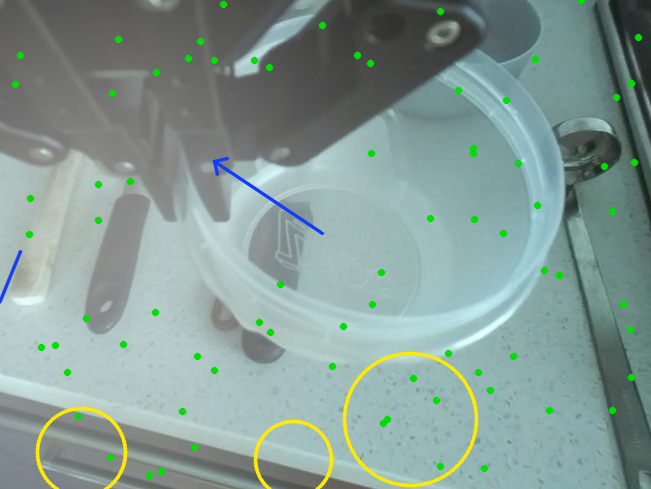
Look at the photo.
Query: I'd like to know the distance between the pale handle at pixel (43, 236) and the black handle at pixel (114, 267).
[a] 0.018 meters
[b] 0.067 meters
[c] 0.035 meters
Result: b
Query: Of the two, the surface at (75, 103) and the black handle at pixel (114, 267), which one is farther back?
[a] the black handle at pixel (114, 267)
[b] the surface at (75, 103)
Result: a
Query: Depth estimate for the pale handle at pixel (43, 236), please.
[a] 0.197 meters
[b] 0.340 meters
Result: b
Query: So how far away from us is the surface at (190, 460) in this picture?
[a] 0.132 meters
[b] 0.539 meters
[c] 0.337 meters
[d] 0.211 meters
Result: c
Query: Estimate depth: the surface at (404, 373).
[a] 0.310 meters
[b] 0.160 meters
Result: a
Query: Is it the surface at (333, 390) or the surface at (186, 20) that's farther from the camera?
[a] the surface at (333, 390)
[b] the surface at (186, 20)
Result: a
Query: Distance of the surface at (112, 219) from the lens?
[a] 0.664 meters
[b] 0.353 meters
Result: b
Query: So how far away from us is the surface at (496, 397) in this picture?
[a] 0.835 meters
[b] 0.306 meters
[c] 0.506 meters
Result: b
